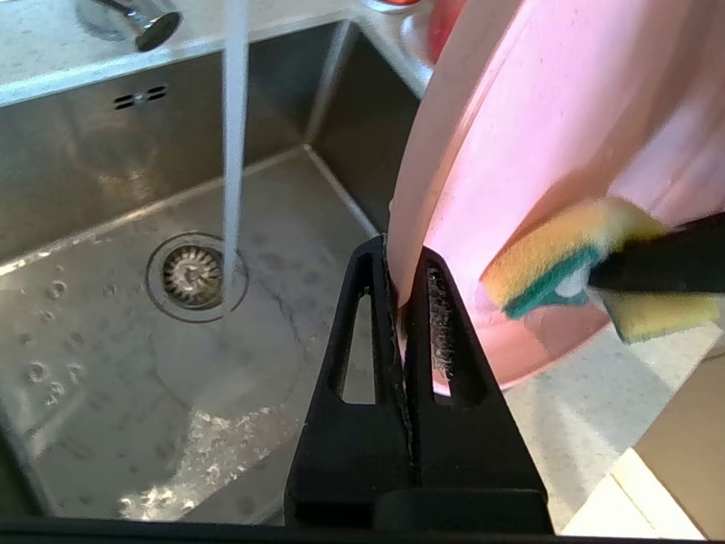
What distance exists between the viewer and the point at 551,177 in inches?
6.96

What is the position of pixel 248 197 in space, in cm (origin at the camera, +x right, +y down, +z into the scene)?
(-14.6, -9.5, 62.0)

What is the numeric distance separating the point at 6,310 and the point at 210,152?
0.268 m

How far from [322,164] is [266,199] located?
9.8 cm

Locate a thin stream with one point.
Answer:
[232, 151]

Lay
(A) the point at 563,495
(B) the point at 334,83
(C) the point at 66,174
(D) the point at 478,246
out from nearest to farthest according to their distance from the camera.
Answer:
1. (D) the point at 478,246
2. (A) the point at 563,495
3. (C) the point at 66,174
4. (B) the point at 334,83

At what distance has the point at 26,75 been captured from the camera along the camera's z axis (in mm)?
385

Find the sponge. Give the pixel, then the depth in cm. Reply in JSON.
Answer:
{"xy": [575, 264], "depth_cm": 18.3}

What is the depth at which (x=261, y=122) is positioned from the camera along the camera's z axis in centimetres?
57.4

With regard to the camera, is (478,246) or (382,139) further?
(382,139)

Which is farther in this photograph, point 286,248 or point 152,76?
point 286,248

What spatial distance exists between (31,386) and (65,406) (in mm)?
38

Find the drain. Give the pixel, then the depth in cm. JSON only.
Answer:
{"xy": [195, 276], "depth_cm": 54.8}

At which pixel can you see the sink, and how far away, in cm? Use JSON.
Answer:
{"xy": [86, 340], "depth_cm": 47.9}

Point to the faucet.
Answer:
[134, 19]

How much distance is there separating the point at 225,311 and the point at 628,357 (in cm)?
41.4

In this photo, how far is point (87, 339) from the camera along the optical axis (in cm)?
47.9

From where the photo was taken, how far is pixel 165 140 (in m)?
0.507

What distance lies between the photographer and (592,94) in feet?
0.536

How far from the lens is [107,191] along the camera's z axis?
0.507 meters

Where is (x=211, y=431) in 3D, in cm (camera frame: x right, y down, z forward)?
(-15.1, 16.0, 48.2)

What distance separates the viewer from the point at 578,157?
0.180m
